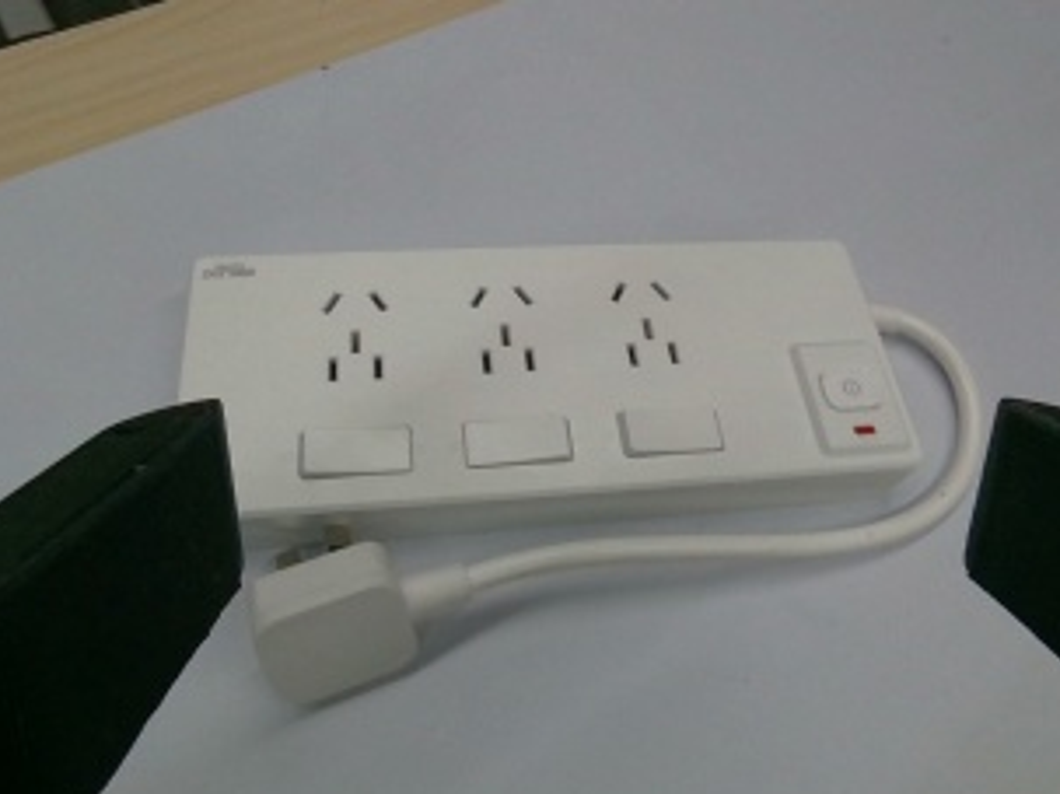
Is the plug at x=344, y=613 too wide for a 10 cm grip? Answer yes or no.
No.
If someone slid the power strip over to the plug, would it travel up or down in the frame?
Down.
Should the plug be slid right or left to be centred horizontally, assuming the camera doesn't move?
Right.
